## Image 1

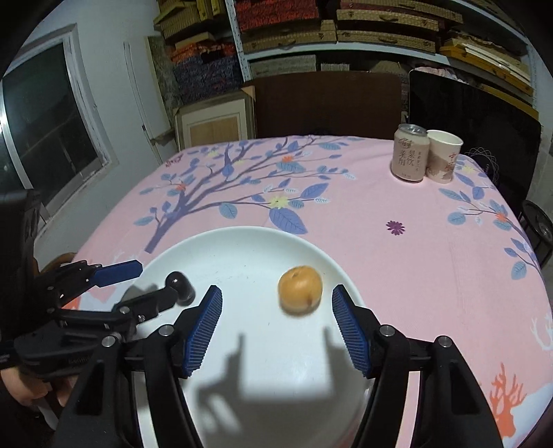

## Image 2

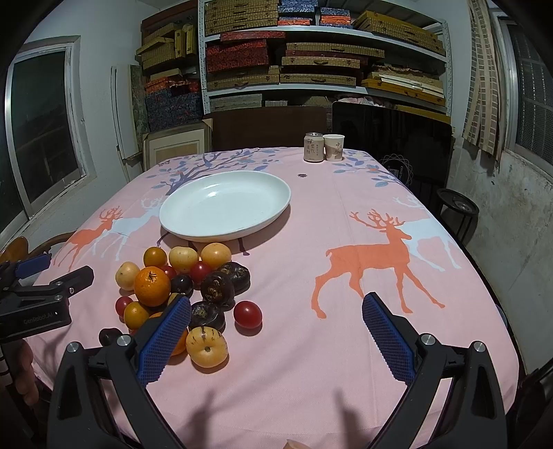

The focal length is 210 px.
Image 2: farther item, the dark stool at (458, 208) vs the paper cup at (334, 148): The dark stool
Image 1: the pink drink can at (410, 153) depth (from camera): 11 inches
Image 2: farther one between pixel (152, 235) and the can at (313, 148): The can at (313, 148)
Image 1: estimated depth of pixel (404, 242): 9 inches
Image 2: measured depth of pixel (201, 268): 10 inches
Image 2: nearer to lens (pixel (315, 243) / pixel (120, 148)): Pixel (315, 243)
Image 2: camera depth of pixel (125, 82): 40 inches
